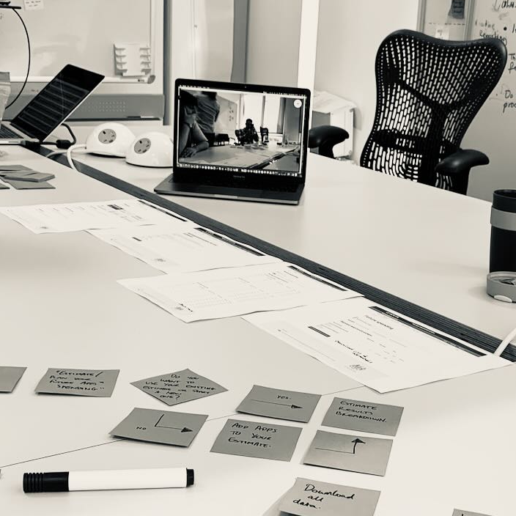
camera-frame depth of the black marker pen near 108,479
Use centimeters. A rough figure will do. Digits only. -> 108
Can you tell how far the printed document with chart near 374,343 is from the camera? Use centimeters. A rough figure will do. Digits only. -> 134
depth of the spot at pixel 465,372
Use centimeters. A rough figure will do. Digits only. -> 129
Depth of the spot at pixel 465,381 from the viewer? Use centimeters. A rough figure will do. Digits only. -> 127
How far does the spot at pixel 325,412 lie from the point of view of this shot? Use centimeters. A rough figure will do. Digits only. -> 120
